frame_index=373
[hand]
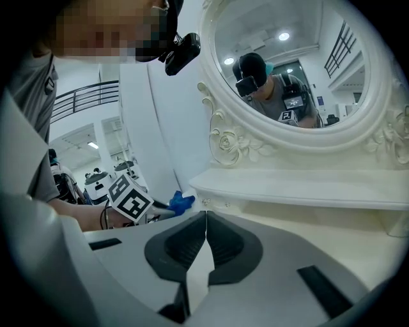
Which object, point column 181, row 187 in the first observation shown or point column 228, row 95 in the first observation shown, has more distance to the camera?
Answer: Point column 181, row 187 in the first observation shown.
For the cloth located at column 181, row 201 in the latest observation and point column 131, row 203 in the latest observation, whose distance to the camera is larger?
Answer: The cloth located at column 181, row 201 in the latest observation.
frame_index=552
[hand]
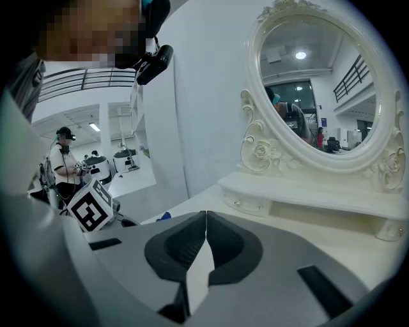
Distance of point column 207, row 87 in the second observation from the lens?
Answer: About 449 mm.
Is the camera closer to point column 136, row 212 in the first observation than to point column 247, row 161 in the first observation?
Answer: Yes.
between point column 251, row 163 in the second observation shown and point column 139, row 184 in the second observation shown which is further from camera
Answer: Point column 139, row 184 in the second observation shown.
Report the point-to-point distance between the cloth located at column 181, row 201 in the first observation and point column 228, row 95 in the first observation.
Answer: About 367 mm.
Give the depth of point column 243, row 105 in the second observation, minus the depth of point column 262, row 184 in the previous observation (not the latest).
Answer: 134 mm.
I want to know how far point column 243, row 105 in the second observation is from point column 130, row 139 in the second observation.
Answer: About 3971 mm.
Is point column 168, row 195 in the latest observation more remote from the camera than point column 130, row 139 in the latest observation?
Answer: No.
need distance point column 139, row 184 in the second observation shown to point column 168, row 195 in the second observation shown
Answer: About 237 mm.
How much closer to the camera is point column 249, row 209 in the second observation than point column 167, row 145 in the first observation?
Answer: 463 mm.
